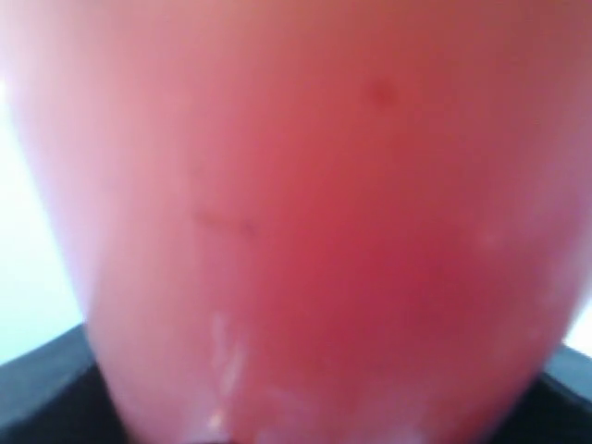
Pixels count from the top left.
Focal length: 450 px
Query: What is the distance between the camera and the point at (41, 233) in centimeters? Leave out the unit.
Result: 30.4
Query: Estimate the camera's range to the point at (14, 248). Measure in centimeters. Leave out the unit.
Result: 29.5
